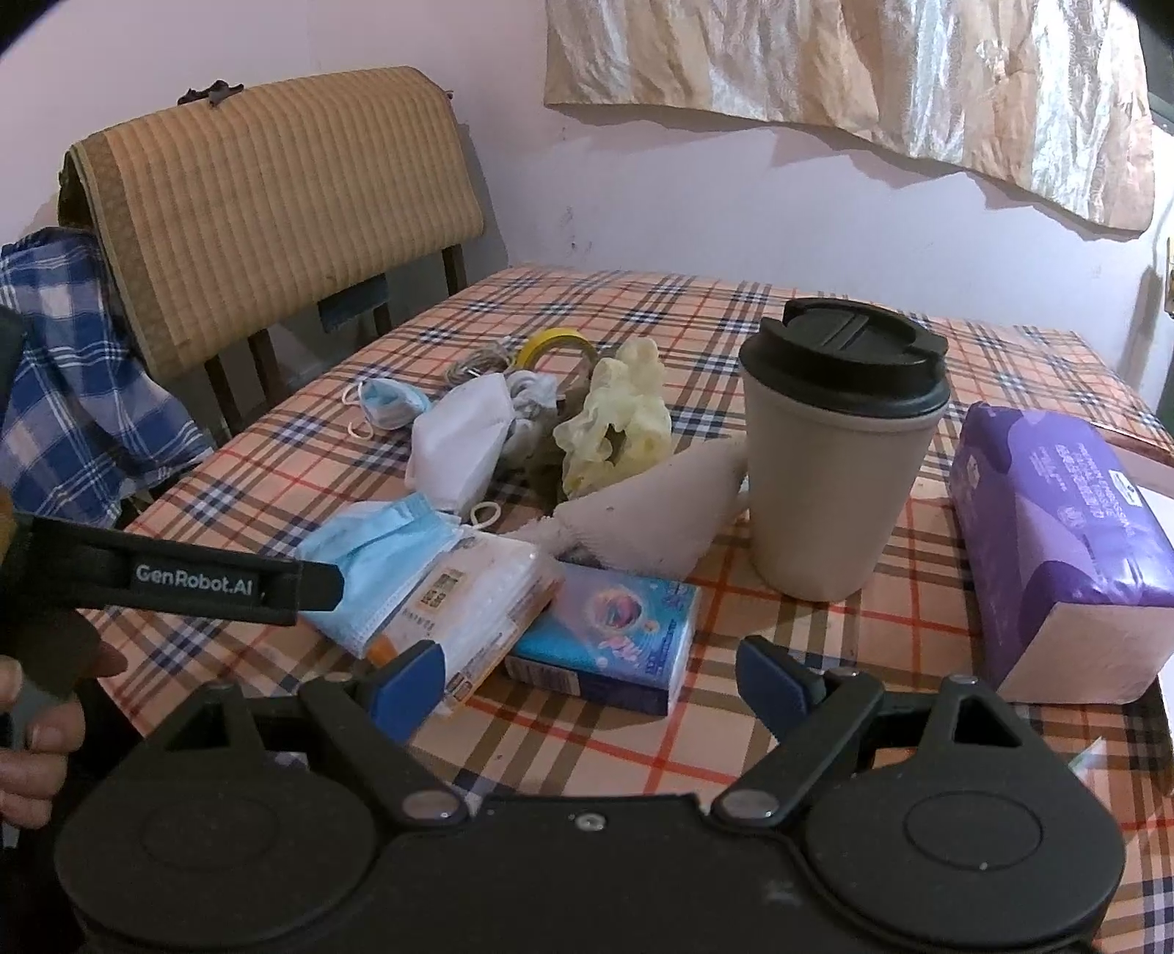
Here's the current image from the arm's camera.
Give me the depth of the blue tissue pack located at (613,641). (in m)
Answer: 0.204
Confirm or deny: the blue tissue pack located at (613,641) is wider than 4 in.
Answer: no
